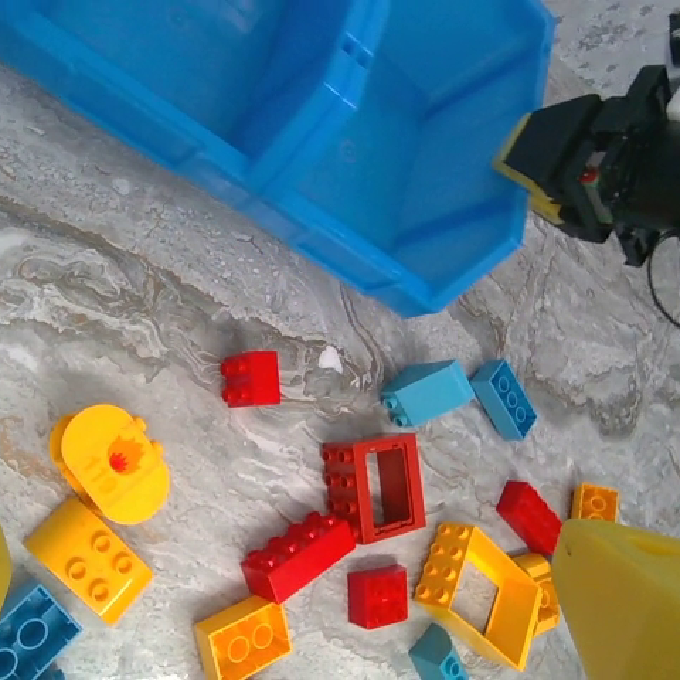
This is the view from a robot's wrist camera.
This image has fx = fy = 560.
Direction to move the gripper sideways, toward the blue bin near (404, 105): right.
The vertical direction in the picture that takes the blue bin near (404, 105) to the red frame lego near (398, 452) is down.
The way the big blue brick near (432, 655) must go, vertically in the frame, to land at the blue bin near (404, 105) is up.
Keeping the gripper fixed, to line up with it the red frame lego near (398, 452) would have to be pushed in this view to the left.
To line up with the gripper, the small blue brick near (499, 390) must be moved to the left in this image.
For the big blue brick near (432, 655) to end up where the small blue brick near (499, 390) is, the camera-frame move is 0.075 metres right, 0.177 metres up and 0.073 metres forward.
